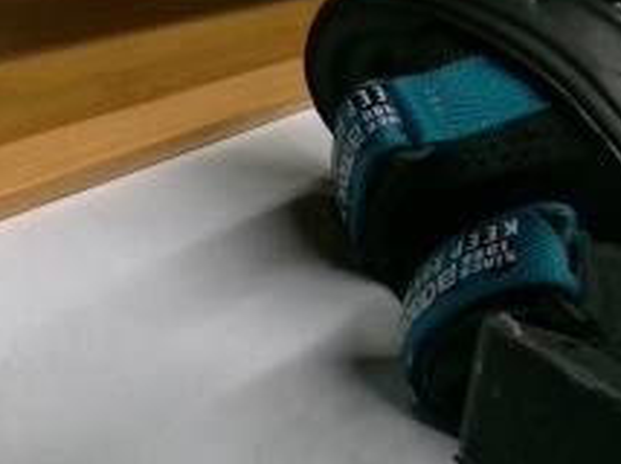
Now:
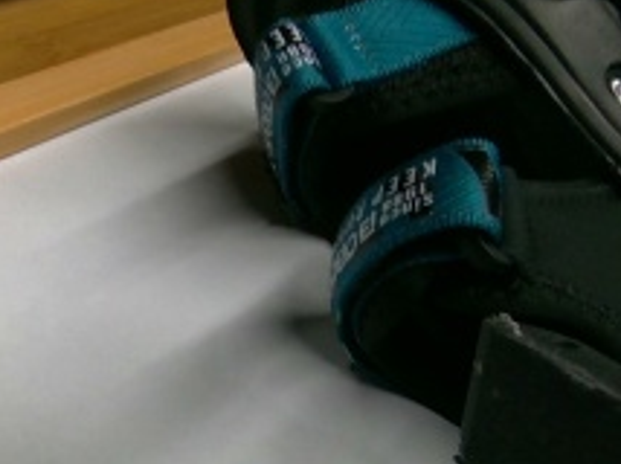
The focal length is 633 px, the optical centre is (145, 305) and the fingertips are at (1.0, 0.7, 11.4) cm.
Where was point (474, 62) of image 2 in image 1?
[548, 129]
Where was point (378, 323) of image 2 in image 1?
[449, 369]
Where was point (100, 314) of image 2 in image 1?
[171, 345]
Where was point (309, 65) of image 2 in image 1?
[392, 124]
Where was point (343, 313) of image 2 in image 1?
[414, 357]
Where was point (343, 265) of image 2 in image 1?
[419, 312]
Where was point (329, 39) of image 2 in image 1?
[410, 101]
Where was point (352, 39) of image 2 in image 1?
[432, 101]
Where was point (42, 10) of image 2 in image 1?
[119, 52]
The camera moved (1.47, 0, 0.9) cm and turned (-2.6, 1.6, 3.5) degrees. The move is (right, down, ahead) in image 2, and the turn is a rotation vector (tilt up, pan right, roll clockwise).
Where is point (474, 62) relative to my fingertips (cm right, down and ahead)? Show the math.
Same point in image 1: (548, 129)
Lens distortion: small
Corrected for the turn = (548, 129) rotated by (2.6, -1.6, -3.5) degrees = (517, 77)
Shift in x = 517 - 474 = 43 px
Pixels from centre = 517 - 145 = 372 px
Depth = (focal length · move right - pixels from centre · move ahead) / shift = (633 · 1.47 - 372 · 0.9) / 43 = (930.51 - 334.8) / 43 = 595.71 / 43 = 13.9 cm
Right of the camera = (x - centre x) · depth / focal length = (474 - 145) · 13.9 / 633 = 7.2 cm
Down from the camera = (y - centre y) · depth / focal length = (62 - 305) · 13.9 / 633 = -5.3 cm
From the fingertips = (right, down, depth) - fingertips = (7.2, -5.3, 13.9) - (1.0, 0.7, 11.4) = (6.2, -6.0, 2.5) cm
Between the fingers? no
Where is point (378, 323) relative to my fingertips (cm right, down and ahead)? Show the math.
Same point in image 1: (449, 369)
Lens distortion: small
Corrected for the turn = (449, 369) rotated by (2.6, -1.6, -3.5) degrees = (429, 322)
Shift in x = 429 - 378 = 51 px
Pixels from centre = 429 - 145 = 284 px
Depth = (focal length · move right - pixels from centre · move ahead) / shift = (633 · 1.47 - 284 · 0.9) / 51 = (930.51 - 255.6) / 51 = 674.91 / 51 = 13.2 cm
Right of the camera = (x - centre x) · depth / focal length = (378 - 145) · 13.2 / 633 = 4.9 cm
Down from the camera = (y - centre y) · depth / focal length = (323 - 305) · 13.2 / 633 = 0.4 cm
From the fingertips = (right, down, depth) - fingertips = (4.9, 0.4, 13.2) - (1.0, 0.7, 11.4) = (3.9, -0.3, 1.8) cm
Between the fingers? no
